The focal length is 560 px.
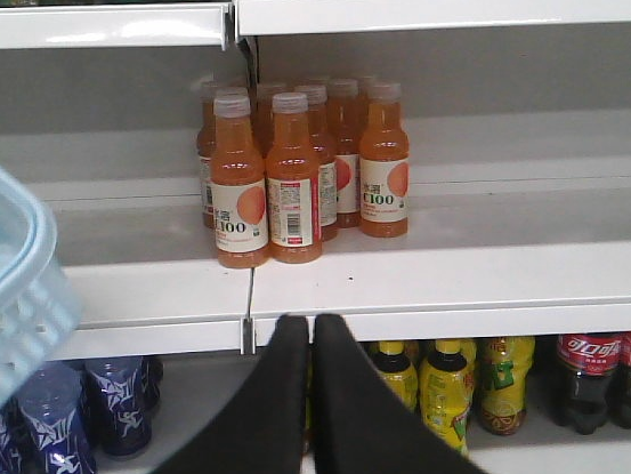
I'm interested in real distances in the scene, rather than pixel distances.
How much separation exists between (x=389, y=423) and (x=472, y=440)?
808 mm

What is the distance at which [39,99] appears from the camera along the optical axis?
2.643 feet

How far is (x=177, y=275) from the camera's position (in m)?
0.656

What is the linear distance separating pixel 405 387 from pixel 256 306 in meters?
0.230

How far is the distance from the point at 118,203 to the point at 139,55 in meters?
0.225

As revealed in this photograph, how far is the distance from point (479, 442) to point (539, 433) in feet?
0.292

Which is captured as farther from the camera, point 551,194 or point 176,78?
point 551,194

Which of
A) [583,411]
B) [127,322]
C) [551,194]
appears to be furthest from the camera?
[551,194]

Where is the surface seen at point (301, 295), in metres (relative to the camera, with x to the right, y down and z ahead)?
(-0.015, 0.063, 0.609)

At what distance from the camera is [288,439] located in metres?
0.073

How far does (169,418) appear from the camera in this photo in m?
0.865

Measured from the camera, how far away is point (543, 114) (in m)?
0.858

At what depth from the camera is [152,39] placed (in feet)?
1.489

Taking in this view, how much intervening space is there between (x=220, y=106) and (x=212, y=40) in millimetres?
160

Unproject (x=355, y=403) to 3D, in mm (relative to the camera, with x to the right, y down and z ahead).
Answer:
(6, 24, 83)

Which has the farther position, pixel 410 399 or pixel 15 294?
pixel 410 399

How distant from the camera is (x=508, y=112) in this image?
2.801 ft

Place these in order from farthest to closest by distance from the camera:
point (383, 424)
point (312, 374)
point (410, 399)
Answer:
point (410, 399), point (312, 374), point (383, 424)

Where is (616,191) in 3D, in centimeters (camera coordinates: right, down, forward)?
(46.4, -7.1, 88.1)

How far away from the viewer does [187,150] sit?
847mm

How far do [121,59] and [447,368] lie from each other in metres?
0.604

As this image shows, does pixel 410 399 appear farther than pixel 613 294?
Yes

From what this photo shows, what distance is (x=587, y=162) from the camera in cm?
88.8
